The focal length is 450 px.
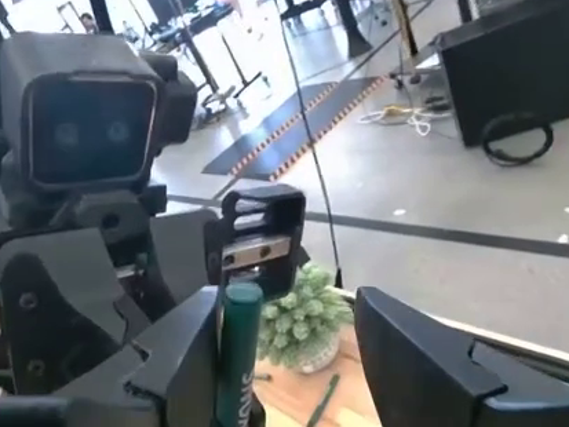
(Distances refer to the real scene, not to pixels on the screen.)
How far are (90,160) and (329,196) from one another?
2.62 metres

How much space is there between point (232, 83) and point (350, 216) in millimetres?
3002

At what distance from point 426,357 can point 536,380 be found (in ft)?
0.05

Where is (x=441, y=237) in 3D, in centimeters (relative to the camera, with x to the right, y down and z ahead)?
(70.3, 11.1, 205.9)

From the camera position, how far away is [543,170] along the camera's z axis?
2.14 m

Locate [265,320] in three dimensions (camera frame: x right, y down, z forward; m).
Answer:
(-0.026, 0.140, 0.580)

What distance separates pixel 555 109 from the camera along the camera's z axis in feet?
7.55

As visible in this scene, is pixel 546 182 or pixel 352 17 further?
pixel 352 17

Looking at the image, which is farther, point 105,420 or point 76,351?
point 76,351

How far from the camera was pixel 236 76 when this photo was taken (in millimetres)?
4896

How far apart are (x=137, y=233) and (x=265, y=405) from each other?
52.4 centimetres

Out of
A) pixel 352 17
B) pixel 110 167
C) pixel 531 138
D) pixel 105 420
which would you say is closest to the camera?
pixel 105 420

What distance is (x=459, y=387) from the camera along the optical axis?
65mm

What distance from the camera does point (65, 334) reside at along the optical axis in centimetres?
13.3

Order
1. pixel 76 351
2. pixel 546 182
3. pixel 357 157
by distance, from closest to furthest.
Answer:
pixel 76 351
pixel 546 182
pixel 357 157

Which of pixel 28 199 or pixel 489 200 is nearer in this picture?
pixel 28 199

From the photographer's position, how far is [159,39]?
4.47 m

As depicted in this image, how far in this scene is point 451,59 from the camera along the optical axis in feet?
7.31

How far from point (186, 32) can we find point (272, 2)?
0.96 metres

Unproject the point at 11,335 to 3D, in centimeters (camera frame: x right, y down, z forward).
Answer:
(-8.3, 3.7, 12.8)

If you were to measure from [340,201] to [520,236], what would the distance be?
1.01 metres

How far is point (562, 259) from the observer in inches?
66.95

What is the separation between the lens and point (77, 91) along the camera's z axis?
5.72 inches
